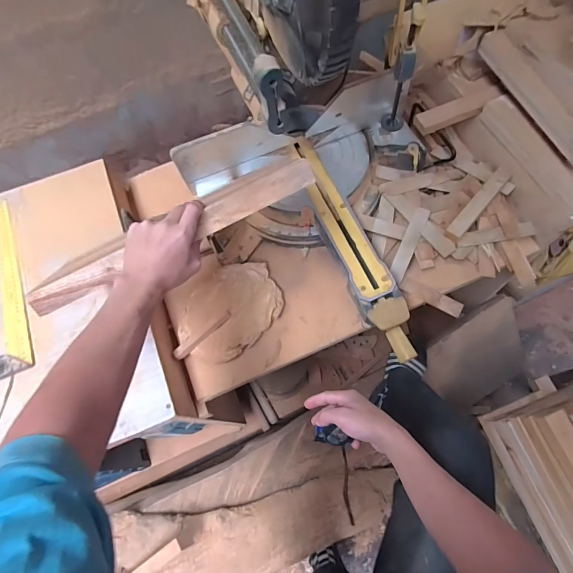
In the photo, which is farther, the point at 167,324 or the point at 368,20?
the point at 368,20

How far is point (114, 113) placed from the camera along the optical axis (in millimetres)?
1394

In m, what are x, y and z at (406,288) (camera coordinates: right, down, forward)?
(0.271, 0.006, 0.767)

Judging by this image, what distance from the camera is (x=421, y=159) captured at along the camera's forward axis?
2.693 ft

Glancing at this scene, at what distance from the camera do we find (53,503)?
242mm

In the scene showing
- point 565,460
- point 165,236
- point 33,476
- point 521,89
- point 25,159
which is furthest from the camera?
point 25,159

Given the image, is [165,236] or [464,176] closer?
[165,236]

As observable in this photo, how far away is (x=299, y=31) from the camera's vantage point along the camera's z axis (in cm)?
48.4

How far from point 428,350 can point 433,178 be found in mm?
517

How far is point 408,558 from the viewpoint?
0.473m

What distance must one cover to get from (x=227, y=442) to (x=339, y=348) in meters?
0.522

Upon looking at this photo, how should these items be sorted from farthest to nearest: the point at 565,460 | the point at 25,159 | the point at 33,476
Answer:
the point at 25,159 > the point at 565,460 > the point at 33,476

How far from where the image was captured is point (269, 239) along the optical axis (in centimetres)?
82.4

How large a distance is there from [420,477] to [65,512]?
0.370 meters

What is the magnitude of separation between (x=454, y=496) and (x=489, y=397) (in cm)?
119.1

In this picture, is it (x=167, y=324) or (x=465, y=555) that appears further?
(x=167, y=324)

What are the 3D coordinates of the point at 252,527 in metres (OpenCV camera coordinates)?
(-0.094, 0.705, 0.991)

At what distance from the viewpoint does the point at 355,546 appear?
1.224m

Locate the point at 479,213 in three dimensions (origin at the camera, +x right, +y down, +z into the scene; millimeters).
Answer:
(425, -157, 750)

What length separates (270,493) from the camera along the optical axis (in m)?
1.076

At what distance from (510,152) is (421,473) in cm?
72.5

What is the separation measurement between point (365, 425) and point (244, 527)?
76.7 cm

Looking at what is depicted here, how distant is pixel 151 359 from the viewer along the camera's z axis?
2.160 ft
